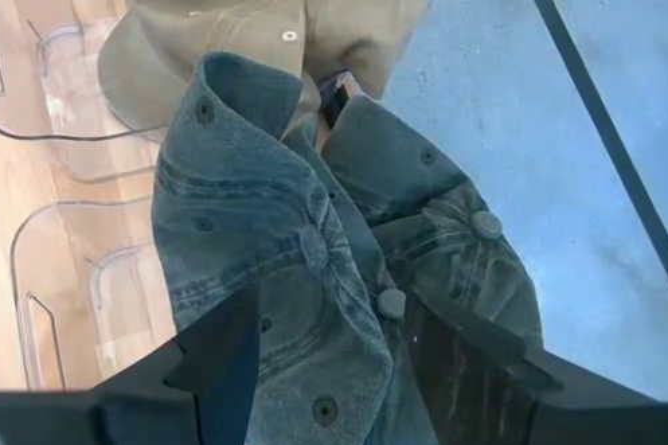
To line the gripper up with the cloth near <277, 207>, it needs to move 0.014 metres to the left.
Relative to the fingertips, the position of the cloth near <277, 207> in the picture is higher.
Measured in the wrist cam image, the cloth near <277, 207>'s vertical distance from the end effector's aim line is 0.011 metres up.
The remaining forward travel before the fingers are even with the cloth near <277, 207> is 0.059 metres.
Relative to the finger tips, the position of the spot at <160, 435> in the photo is lower.
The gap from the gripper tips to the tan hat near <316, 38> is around 0.220 metres.
